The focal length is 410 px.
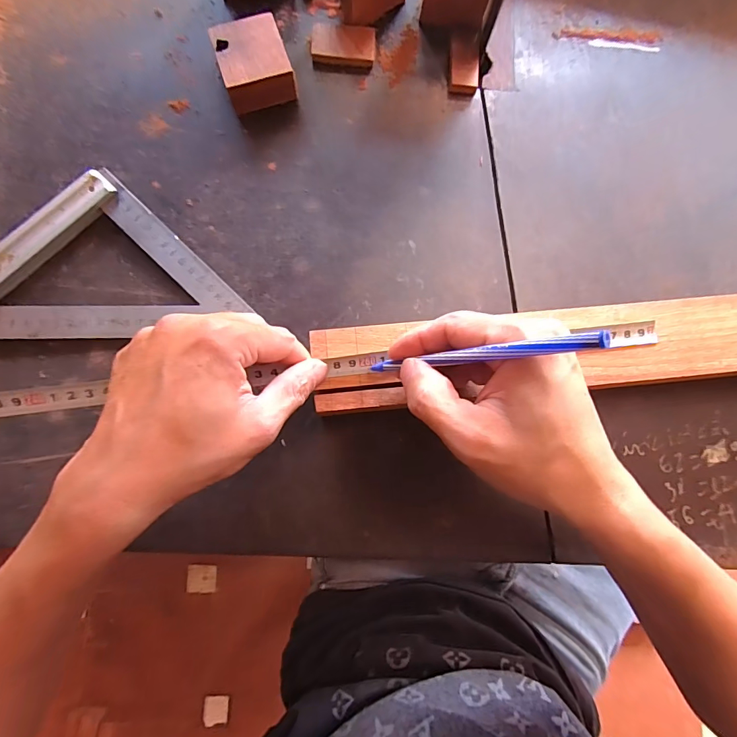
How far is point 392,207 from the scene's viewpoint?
351mm

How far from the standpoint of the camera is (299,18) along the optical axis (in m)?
0.374

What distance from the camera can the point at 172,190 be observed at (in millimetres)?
341

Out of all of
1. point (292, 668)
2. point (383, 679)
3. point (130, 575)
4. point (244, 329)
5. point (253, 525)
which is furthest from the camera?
point (130, 575)

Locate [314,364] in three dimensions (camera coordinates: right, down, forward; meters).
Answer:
(-0.033, -0.003, 0.256)

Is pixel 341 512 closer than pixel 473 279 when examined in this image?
Yes

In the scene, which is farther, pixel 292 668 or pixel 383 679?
pixel 292 668

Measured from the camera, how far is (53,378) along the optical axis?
1.041 ft

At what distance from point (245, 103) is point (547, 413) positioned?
1.129 feet

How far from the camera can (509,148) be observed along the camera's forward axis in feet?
1.185

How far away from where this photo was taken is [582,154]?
0.363 m

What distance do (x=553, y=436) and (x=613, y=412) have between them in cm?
18.3

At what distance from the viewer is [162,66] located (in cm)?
36.1

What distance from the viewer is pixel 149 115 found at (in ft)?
1.148

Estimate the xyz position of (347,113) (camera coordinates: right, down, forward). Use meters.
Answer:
(-0.019, -0.222, 0.360)

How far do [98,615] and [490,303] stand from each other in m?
1.203

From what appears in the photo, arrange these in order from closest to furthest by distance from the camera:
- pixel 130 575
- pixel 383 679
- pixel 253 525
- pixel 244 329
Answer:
pixel 244 329, pixel 253 525, pixel 383 679, pixel 130 575

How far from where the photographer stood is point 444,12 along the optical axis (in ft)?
1.163

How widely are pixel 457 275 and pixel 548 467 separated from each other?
19.7 centimetres

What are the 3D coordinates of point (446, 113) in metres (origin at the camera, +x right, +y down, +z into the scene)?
(0.069, -0.226, 0.366)

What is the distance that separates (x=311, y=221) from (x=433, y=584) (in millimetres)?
361

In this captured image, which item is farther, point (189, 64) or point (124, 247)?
point (189, 64)

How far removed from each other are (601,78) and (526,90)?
0.230 ft
